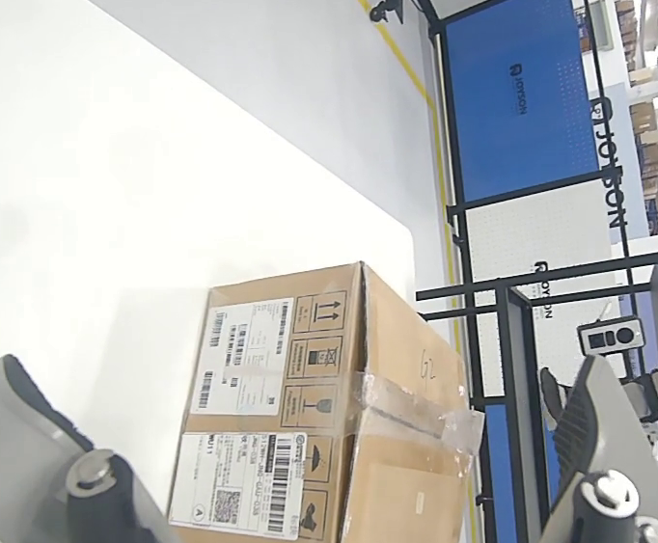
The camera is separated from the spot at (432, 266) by 2.961 metres.
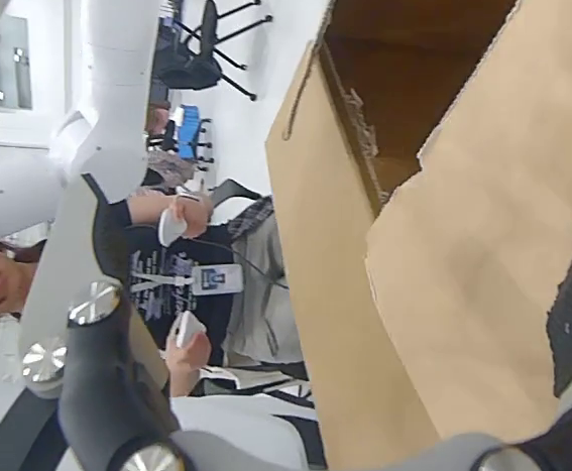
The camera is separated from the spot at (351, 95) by 0.299 metres.
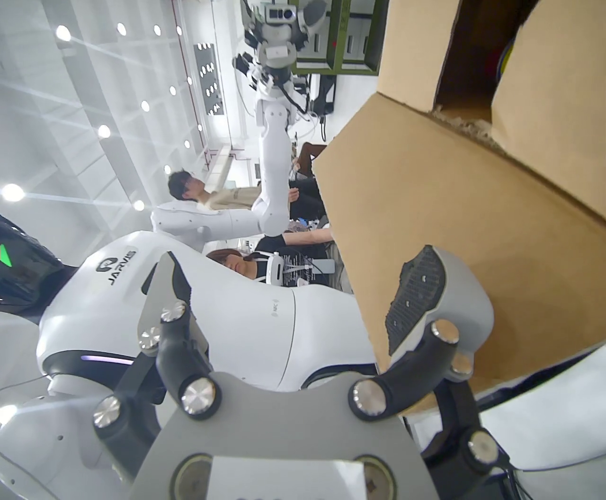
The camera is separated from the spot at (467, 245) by 0.135 metres.
